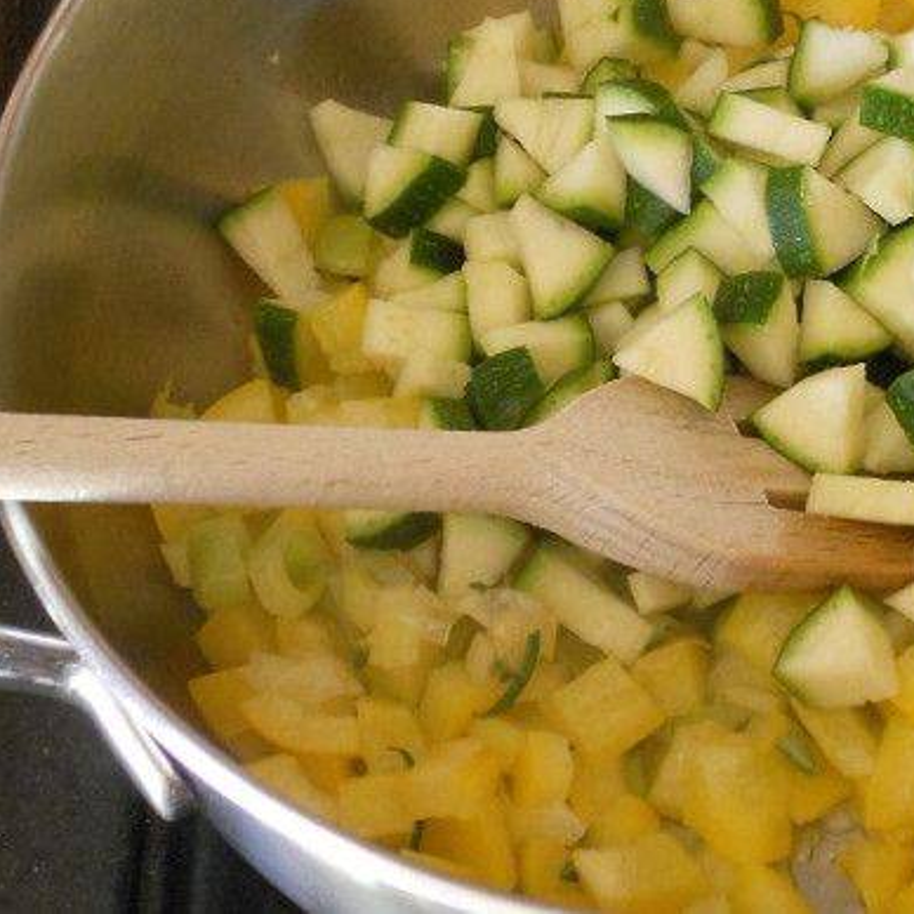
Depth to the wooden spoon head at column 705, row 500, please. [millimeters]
Depth: 463mm.
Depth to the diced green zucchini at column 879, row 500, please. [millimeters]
Depth: 467mm.
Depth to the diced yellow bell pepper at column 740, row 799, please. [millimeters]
Depth: 447mm.
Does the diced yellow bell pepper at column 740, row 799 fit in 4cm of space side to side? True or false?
True.
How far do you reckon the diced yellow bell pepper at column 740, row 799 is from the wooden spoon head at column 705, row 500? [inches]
roughly 2.0in
